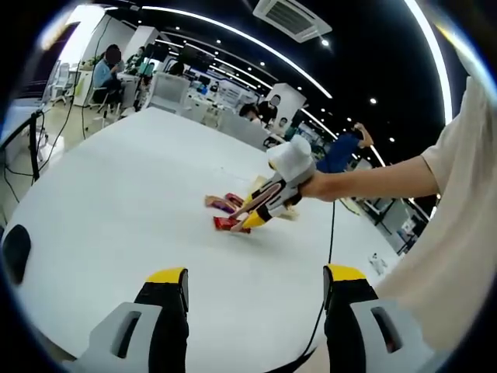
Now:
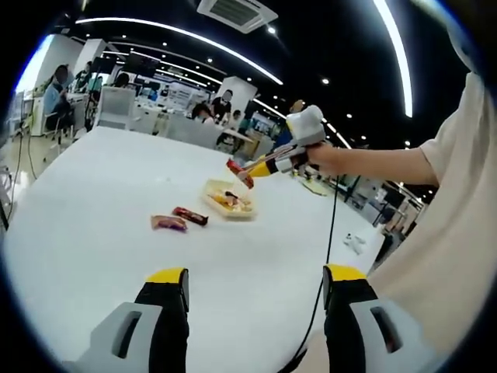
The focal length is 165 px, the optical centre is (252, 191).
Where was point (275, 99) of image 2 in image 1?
[322, 112]
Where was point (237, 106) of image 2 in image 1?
[284, 114]
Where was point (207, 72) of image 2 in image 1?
[259, 75]
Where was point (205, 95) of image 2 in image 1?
[254, 97]
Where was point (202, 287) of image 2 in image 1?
[245, 267]
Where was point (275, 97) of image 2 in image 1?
[322, 110]
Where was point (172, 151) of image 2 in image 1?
[224, 144]
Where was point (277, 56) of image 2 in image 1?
[328, 69]
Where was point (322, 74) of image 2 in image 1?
[371, 95]
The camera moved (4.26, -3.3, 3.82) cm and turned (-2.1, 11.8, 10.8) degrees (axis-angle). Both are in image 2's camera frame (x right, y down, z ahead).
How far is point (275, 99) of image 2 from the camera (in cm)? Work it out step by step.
Match in image 1: (322, 112)
Lens distortion: too large to triangulate
Depth ≈ 518.9 cm
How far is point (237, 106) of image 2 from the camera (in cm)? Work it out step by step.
Match in image 1: (284, 114)
Lens distortion: too large to triangulate
Depth ≈ 507.6 cm
